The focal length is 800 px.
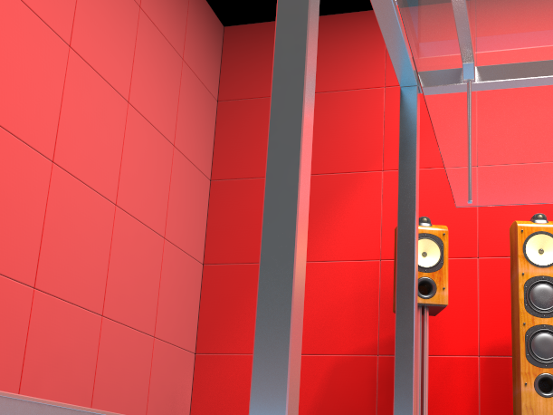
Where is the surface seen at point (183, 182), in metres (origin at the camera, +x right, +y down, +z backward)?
(-0.49, -0.13, -4.28)

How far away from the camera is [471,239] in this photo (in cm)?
406

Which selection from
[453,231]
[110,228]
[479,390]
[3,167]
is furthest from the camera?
[453,231]

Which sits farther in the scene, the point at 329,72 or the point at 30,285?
the point at 329,72

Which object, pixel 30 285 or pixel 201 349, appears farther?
pixel 201 349

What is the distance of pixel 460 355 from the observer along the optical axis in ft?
12.7

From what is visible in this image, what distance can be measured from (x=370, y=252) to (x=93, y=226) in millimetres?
1506

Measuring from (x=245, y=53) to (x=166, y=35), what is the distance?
0.77m

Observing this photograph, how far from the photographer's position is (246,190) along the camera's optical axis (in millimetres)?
4547

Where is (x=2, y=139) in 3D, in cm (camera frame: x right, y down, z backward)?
(-96, -23, -285)

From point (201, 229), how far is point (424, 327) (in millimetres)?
1517

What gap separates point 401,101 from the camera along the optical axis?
111 cm

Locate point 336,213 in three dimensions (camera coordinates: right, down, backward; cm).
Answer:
(32, 3, -434)

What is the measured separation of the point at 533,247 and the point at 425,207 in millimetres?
854

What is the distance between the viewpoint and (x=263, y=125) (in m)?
4.65

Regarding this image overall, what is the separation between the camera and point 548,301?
3310 mm

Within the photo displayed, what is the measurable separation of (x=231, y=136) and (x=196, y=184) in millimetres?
414

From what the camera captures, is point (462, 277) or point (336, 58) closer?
point (462, 277)

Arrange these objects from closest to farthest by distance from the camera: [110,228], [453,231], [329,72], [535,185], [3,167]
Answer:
[535,185], [3,167], [110,228], [453,231], [329,72]

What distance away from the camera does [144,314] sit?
378cm

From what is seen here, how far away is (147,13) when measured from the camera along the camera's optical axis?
157 inches

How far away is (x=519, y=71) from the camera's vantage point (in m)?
0.71

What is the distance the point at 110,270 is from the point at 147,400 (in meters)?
0.69
